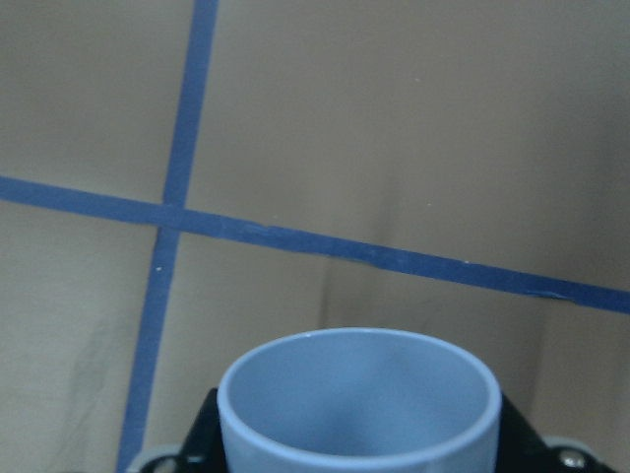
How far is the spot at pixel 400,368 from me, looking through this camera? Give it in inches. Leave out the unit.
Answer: 6
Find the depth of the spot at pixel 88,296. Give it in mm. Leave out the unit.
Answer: 198
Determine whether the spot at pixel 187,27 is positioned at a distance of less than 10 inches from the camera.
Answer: Yes
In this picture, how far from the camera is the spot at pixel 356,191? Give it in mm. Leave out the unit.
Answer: 202
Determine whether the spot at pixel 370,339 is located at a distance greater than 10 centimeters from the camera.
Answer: Yes
